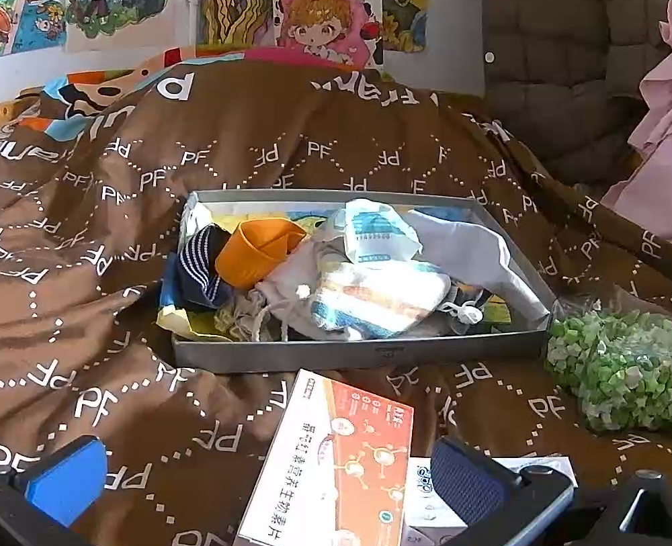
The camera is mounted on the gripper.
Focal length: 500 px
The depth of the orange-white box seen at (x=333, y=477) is 9 in.
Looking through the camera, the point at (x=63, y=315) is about 13 in away.
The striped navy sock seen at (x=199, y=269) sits 16 in from the camera.
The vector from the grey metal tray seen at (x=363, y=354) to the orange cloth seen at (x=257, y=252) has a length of 5 in.
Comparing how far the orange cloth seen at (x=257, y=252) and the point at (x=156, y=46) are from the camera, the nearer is the orange cloth seen at (x=257, y=252).
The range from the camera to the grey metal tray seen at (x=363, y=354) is 15 in.
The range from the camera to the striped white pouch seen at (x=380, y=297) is 15 in.
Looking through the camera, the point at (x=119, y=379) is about 12 in away.
